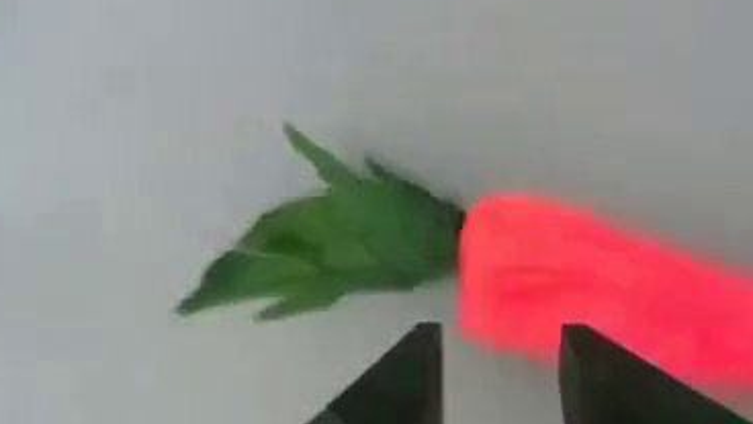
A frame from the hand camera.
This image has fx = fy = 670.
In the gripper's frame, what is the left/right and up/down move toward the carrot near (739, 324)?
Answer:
66 mm to the right and 20 mm down
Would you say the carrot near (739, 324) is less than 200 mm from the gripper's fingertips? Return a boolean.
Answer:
True
